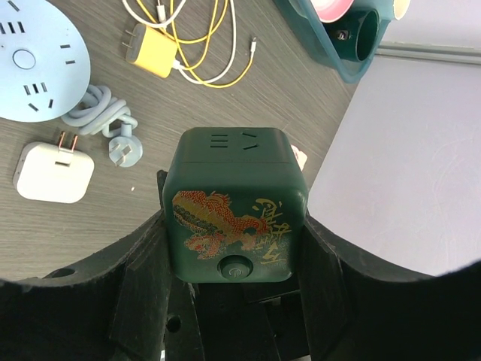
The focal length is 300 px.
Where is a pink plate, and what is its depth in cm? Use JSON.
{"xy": [329, 10], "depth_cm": 46.9}
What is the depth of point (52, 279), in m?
0.064
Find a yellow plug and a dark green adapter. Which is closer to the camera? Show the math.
Yellow plug: at (151, 52), depth ≈ 31.2 cm
Dark green adapter: at (236, 192), depth ≈ 10.9 cm
Compare the depths: 10.9 < 31.2
Closer: dark green adapter
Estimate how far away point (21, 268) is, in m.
0.319
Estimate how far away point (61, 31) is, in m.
0.244
